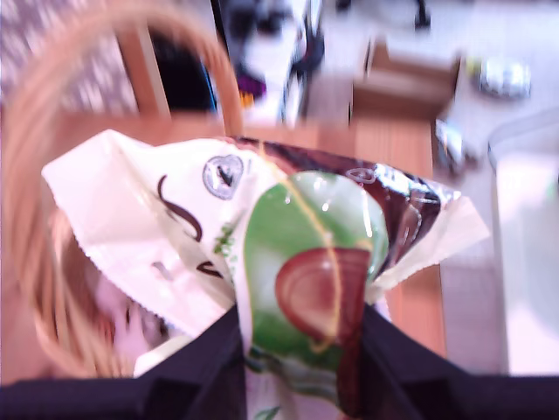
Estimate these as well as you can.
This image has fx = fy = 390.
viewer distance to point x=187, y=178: 10.7 cm.
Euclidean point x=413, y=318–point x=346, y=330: 26.7 cm.
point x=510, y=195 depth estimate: 40.5 cm.
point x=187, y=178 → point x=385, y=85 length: 137.8 cm.
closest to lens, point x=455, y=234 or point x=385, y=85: Point x=455, y=234.
